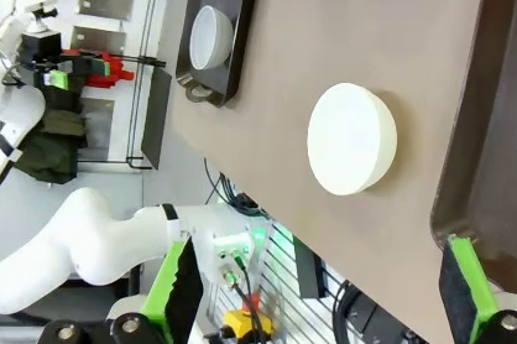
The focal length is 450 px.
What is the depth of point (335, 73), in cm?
53.9
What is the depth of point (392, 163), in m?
0.455
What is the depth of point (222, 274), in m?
0.933
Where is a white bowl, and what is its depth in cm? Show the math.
Pixel: (213, 29)
Opposite edges: (206, 68), (216, 9)
Size in pixels = sqrt((216 - 206)^2 + (68 - 9)^2) = 60 px
Actual size ≈ 10.0 cm
Distance = focal length * actual size / size in pixels = 450 * 10.0 / 60 = 75.0 cm
